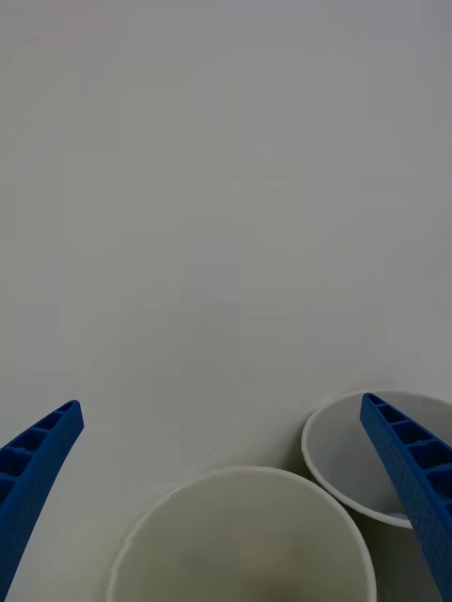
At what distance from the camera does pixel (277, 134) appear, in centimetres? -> Looks like 36.2 cm.
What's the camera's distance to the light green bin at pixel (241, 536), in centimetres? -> 39.1 cm, roughly.
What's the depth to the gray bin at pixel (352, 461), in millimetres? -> The camera is 466 mm from the gray bin at pixel (352, 461).
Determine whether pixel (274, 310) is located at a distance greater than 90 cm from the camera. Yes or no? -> no
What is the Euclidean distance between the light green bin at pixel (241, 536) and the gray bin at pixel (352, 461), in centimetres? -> 16.9 cm
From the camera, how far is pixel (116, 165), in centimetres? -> About 28.9 cm from the camera.
